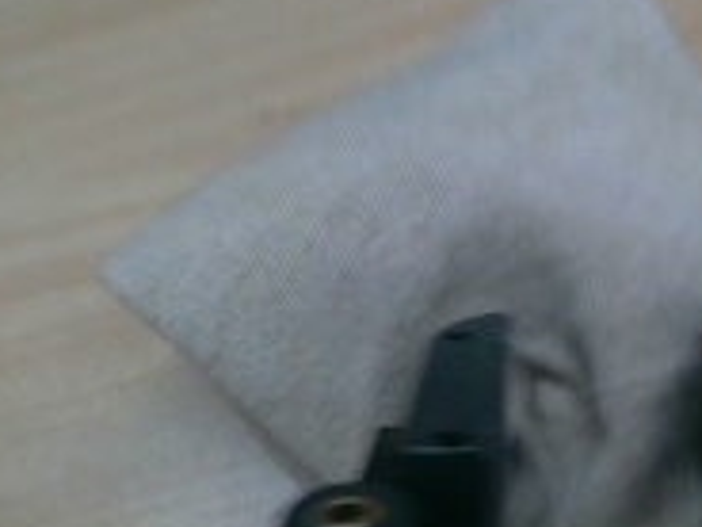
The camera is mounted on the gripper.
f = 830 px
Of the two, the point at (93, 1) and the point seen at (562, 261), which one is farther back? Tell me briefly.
Looks like the point at (93, 1).
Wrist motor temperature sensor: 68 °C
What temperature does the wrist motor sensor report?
68 °C
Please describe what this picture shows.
A light grey cloth lies partly rumpled on a pale wood-grained surface, with a black gripper finger reaching over it from the bottom edge.
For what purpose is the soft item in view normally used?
Wiping or cleaning
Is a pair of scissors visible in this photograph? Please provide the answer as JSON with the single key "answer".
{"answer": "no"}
